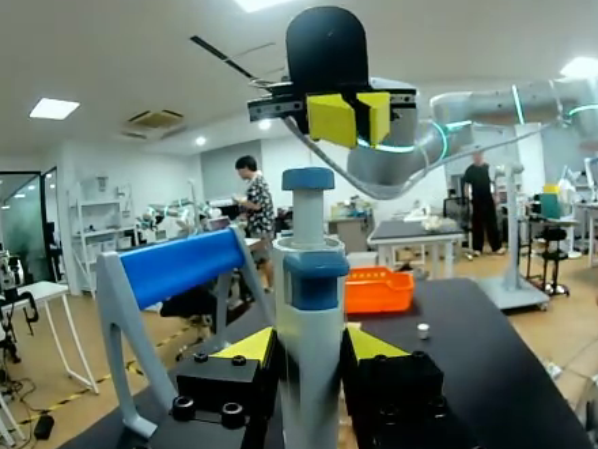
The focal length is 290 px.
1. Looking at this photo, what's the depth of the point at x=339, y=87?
0.7 ft
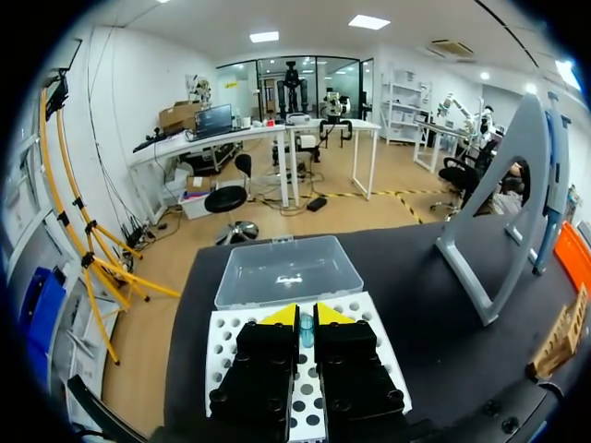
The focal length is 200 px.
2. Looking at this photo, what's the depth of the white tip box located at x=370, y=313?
0.4 ft
